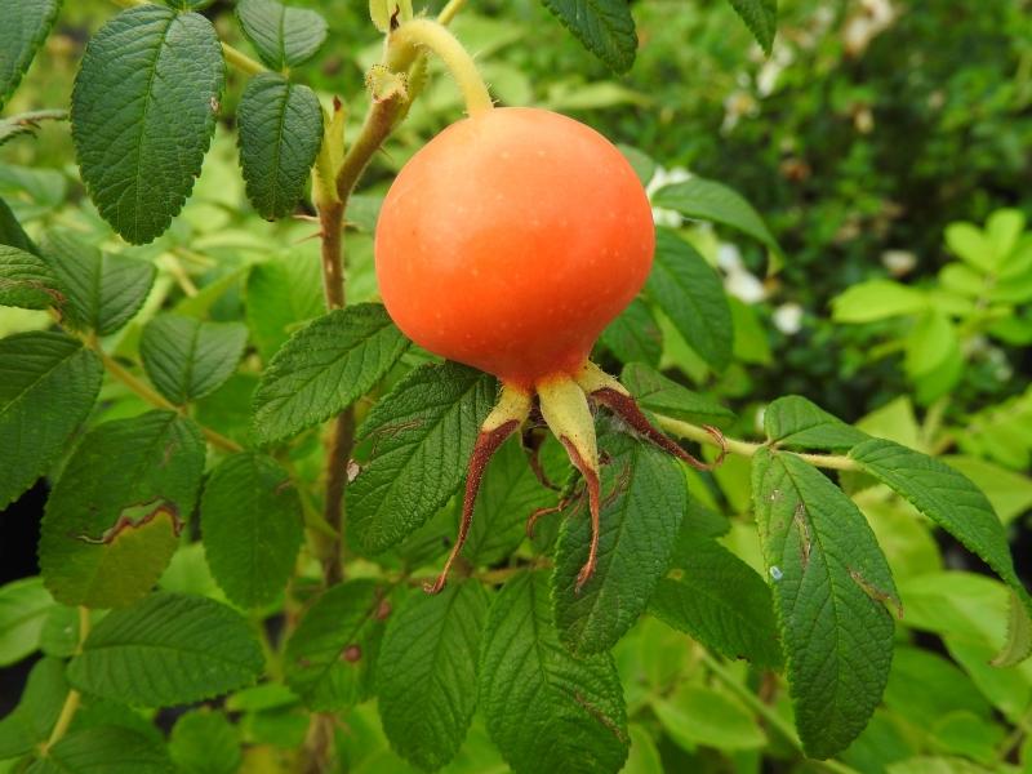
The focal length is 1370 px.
| sensor-to-fruit stem at pixel <446, 54> distance | 0.129 m |
| depth reading for the green leaf at pixel <824, 599> | 0.125 m |
| distance from camera to the ripe rose hip fruit | 0.119 m |
| the ripe rose hip fruit at pixel <519, 275> to the green leaf at pixel <824, 599> straight line | 0.041 m |
| measured depth of point <121, 85> | 0.123 m |
| point <173, 373> camera distance | 0.161 m |
| point <75, 476> z-depth | 0.147 m |
